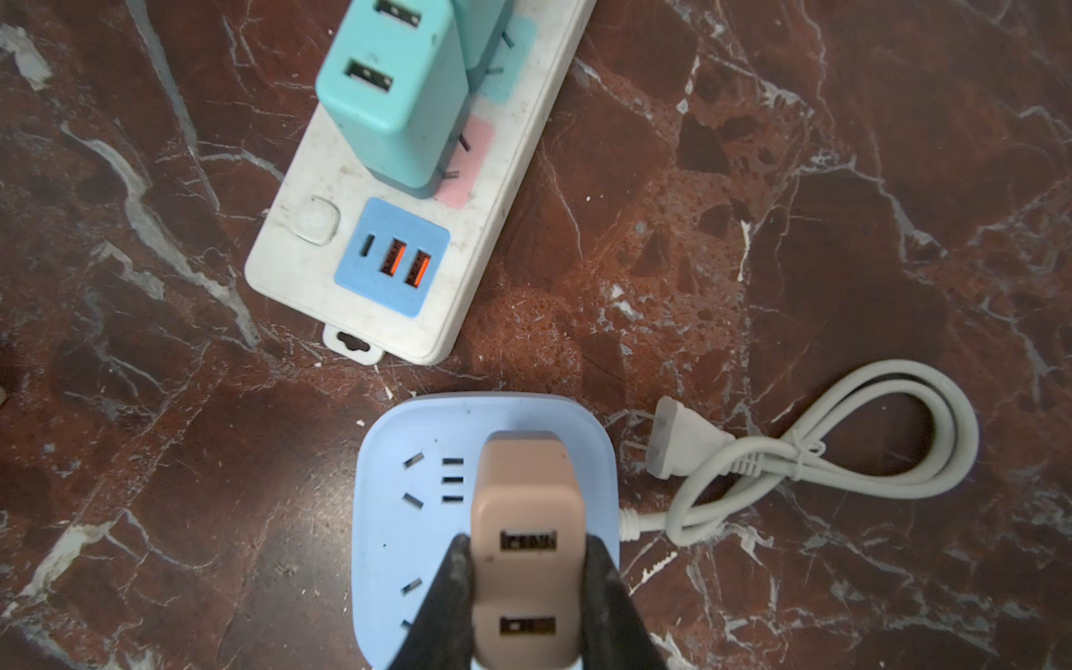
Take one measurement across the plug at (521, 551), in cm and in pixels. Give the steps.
Physical size ~ 2.6 cm
Opposite edges: (468, 551), (586, 551)
Size in the image = 586 - 468 = 118 px
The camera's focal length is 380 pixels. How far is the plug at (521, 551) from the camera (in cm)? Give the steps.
Depth = focal length * physical size / size in the image = 380 * 2.6 / 118 = 8.4 cm
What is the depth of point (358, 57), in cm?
9.9
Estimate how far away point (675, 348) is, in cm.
17.5
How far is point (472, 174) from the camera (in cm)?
14.4
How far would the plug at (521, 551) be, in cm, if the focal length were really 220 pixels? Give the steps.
Depth = focal length * physical size / size in the image = 220 * 2.6 / 118 = 4.8 cm
